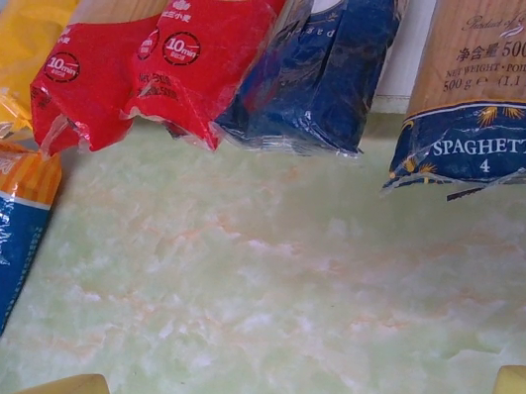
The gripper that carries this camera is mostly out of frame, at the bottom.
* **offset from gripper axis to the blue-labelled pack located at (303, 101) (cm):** 0.2 to the right / 5.5 up
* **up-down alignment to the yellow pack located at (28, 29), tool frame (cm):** 9.4 up
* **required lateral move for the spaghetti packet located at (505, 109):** right
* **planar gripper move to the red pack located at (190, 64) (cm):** 5.8 to the left / 7.0 up
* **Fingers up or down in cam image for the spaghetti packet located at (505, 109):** up
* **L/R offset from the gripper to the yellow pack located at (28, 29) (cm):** 19.7 to the left
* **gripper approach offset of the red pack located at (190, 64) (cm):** 15.8
